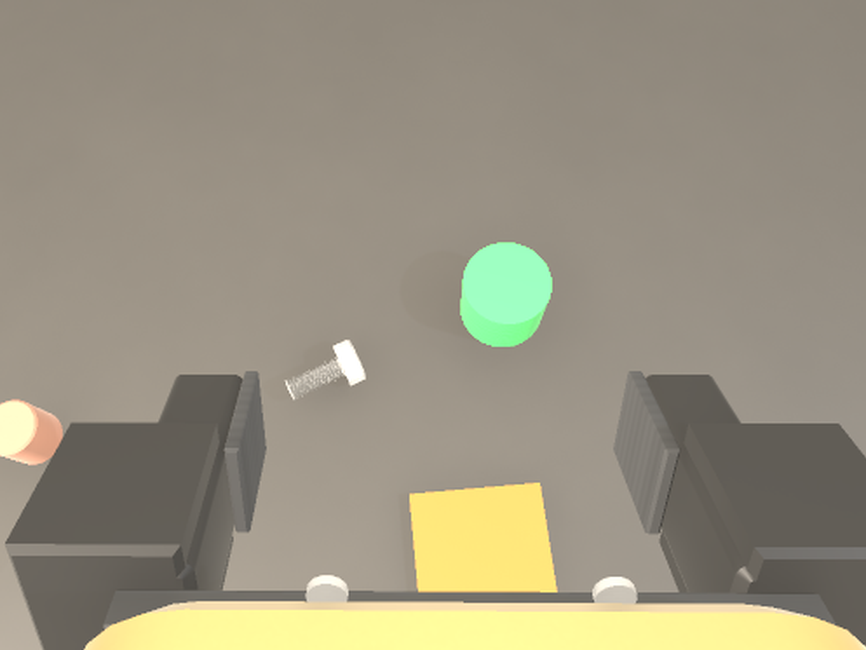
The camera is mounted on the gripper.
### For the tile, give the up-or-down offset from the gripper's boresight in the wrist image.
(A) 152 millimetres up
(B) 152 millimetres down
(B)

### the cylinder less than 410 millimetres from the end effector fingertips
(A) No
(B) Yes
(B)

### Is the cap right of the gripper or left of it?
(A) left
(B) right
(B)

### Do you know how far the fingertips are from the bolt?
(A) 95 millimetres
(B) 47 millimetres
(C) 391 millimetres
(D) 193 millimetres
(D)

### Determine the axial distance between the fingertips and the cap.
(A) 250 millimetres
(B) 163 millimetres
(B)

